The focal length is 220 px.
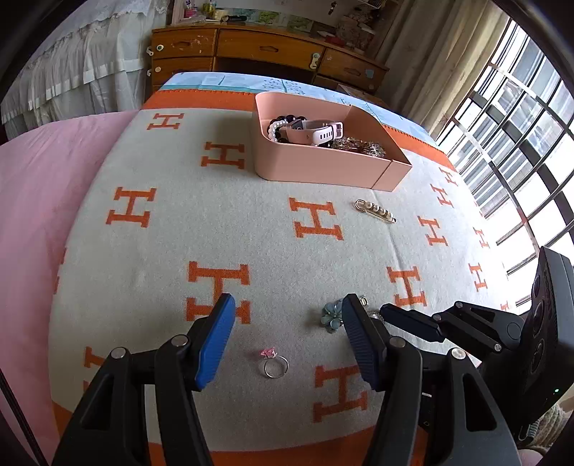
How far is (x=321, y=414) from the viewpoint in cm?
12.0

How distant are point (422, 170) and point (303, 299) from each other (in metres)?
0.33

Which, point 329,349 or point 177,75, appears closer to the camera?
point 329,349

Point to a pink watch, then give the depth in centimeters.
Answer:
(315, 131), 20.1 centimeters

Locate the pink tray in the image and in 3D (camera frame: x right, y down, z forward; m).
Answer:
(323, 169), at (0.037, -0.074, 0.210)

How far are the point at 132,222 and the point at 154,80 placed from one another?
45.08 inches

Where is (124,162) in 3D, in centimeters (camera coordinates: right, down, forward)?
(-17.8, -8.9, 18.4)

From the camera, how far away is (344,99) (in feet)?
1.33

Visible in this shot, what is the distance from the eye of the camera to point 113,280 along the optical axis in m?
0.13

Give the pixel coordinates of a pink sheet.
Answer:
[36, 215]

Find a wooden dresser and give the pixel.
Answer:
(268,46)

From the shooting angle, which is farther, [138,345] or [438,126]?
[438,126]

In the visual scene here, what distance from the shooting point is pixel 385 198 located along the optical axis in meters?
0.25

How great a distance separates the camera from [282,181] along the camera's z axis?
0.22 metres

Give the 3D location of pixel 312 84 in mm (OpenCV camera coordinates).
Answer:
(132, -786, 887)

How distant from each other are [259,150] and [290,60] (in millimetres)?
954

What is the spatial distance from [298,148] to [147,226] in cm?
14.6

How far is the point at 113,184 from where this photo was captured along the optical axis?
0.17 meters

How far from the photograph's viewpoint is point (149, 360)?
6.6 cm

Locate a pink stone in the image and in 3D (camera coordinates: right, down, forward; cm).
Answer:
(274,364), at (-0.7, 8.2, 13.3)

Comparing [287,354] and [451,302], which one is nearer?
[287,354]

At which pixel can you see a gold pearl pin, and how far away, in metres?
[376, 210], 0.227 metres

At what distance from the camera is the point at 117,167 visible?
0.586ft
